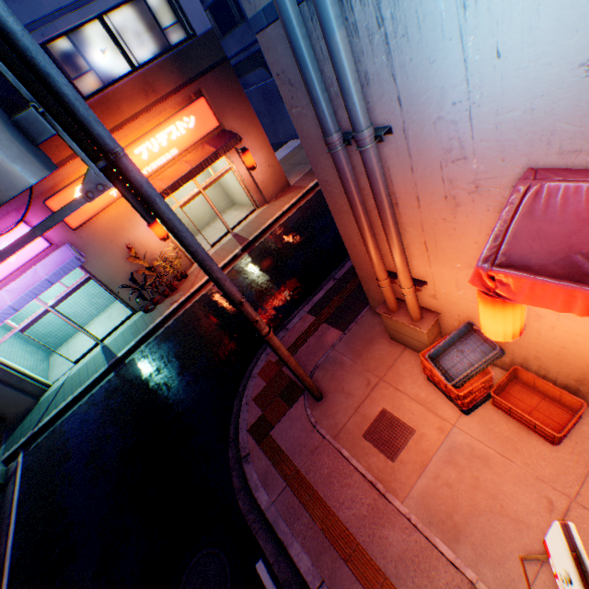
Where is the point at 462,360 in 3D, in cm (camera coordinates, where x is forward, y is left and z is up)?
(479, -273, -107)

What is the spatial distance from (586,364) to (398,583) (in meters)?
3.78

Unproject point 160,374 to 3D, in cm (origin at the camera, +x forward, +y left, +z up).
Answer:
(967, 440, -261)

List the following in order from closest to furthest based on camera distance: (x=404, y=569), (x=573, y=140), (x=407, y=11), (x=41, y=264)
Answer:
(x=573, y=140) → (x=407, y=11) → (x=404, y=569) → (x=41, y=264)

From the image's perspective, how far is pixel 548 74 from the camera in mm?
2141

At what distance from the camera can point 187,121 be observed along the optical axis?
1173 cm

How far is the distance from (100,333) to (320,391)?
38.3 ft

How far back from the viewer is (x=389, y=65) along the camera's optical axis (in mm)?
2873

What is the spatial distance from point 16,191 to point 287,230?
10549 mm

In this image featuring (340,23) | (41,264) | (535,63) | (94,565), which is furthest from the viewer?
(41,264)

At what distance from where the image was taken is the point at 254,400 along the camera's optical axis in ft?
22.9

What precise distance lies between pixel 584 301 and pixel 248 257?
11221 millimetres

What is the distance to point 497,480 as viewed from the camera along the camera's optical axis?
418cm

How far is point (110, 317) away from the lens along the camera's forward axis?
46.1 feet

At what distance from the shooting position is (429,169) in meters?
3.37

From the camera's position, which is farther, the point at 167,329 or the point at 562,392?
the point at 167,329

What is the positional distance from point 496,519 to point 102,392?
11513 mm

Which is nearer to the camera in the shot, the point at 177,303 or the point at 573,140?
the point at 573,140

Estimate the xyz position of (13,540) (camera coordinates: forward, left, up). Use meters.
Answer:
(7.63, 7.29, -6.38)

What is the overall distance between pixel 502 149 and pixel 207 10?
2346cm

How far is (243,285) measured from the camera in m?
11.1

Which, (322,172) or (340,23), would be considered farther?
(322,172)

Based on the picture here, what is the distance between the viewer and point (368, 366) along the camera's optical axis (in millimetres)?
6293
